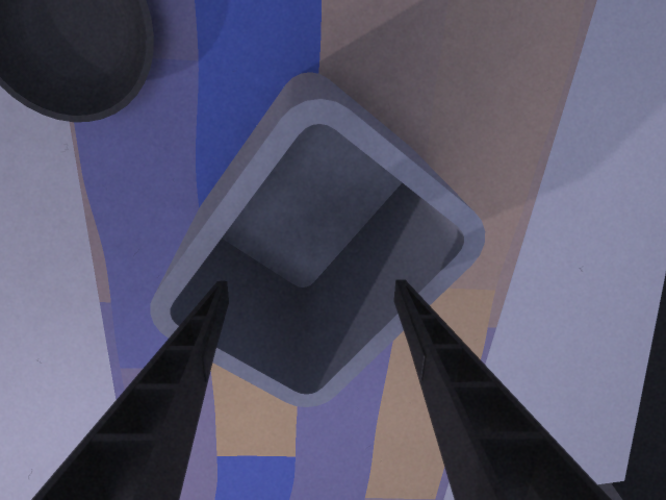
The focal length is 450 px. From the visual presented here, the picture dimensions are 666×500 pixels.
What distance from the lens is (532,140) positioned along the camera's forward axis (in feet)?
0.789

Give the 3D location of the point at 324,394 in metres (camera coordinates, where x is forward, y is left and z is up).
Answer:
(0.189, 0.004, -0.061)

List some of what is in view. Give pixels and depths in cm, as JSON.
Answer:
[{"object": "bin", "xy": [316, 245], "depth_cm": 25.4}, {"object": "bowl", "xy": [63, 52], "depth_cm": 19.8}]

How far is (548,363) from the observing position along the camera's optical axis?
31.1 centimetres

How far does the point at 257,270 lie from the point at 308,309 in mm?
36

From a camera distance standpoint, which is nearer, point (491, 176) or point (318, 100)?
point (318, 100)

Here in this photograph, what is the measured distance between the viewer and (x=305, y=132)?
8.88 inches

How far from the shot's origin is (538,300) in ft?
0.943

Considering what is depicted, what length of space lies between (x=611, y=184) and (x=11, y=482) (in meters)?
0.457

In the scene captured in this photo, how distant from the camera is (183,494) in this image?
345 millimetres

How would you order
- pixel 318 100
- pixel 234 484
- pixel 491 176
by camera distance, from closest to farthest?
pixel 318 100 → pixel 491 176 → pixel 234 484

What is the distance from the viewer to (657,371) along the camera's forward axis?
148.2cm

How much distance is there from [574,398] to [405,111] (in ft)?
0.789

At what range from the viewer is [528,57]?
222 millimetres

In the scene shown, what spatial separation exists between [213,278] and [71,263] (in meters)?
0.103

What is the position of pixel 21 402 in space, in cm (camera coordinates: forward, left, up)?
(29.3, 21.4, -10.4)

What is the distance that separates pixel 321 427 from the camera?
32.3 cm
